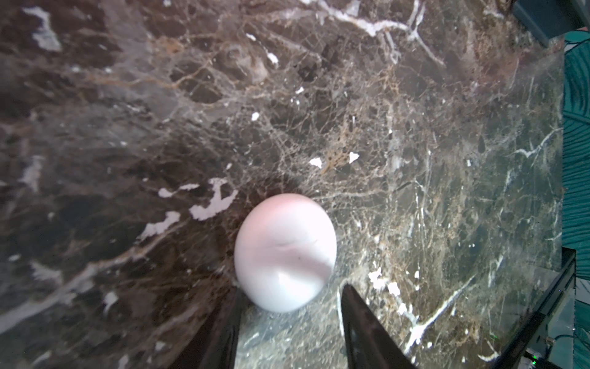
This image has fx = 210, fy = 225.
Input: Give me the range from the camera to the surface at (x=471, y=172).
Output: 8.0 inches
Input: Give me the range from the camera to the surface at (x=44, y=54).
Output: 2.6 inches
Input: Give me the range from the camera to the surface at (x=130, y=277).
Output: 3.1 inches
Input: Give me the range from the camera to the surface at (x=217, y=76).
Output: 3.6 inches
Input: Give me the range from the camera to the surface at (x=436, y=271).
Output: 7.1 inches
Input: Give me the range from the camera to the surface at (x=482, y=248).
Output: 8.7 inches
